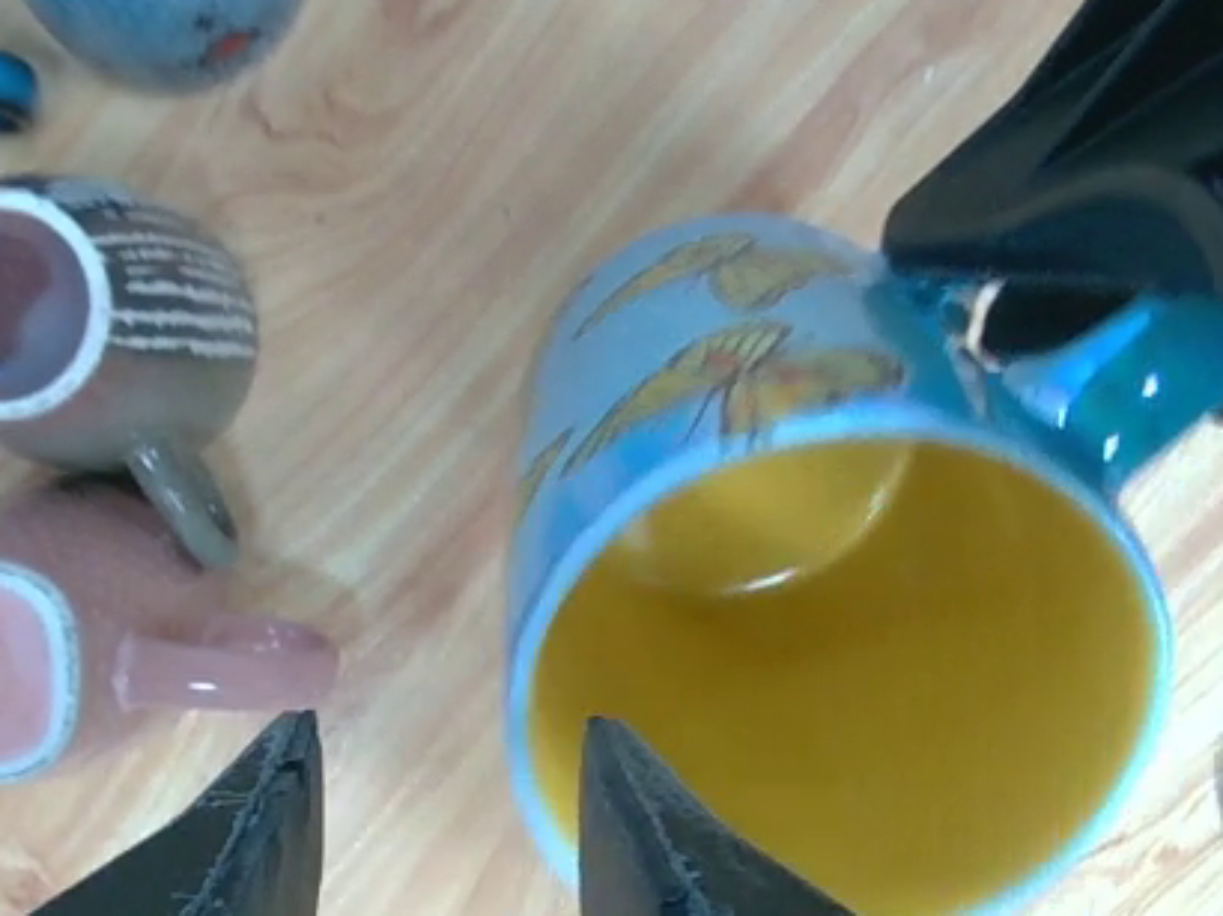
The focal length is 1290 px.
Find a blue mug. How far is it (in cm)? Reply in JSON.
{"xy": [836, 583], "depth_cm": 25.1}
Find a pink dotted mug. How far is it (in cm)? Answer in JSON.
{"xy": [46, 622], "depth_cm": 23.9}
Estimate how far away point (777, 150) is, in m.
0.313
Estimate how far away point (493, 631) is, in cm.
32.7
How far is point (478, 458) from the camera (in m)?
0.322
